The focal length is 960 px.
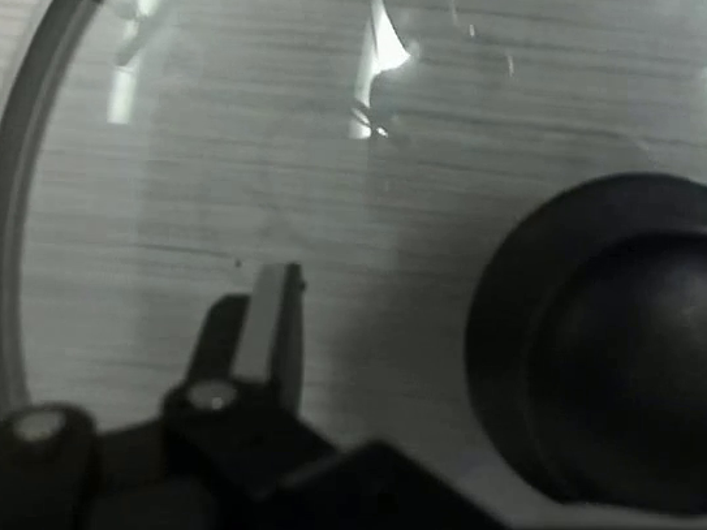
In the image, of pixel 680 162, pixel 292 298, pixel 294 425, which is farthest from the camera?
pixel 680 162

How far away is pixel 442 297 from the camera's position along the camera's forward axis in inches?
7.72

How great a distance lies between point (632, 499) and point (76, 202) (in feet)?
0.398

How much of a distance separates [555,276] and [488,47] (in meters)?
0.062

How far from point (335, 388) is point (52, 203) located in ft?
0.227

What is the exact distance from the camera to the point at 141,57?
0.192 meters

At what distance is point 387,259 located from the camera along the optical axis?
196 mm

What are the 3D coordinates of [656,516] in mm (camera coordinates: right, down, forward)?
(46, 38, 148)

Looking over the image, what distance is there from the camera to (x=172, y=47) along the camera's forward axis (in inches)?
7.53

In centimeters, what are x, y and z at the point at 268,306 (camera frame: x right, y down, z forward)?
(-1.2, 0.6, 14.1)

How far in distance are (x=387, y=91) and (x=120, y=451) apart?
100 mm

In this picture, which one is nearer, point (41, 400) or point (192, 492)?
point (192, 492)

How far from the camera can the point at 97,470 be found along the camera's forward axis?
0.108 metres

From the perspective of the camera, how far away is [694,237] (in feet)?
0.465

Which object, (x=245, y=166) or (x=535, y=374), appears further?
(x=245, y=166)

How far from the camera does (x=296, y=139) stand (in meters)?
0.193

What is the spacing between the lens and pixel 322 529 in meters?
0.091

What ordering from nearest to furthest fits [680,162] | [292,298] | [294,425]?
[294,425] → [292,298] → [680,162]

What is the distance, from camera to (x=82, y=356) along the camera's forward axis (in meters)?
0.202

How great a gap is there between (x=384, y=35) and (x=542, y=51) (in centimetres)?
3.2

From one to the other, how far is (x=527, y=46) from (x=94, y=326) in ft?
0.347

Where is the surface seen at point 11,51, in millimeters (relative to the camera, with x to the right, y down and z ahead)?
(-69, -44, 193)

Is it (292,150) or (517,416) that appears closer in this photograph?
(517,416)
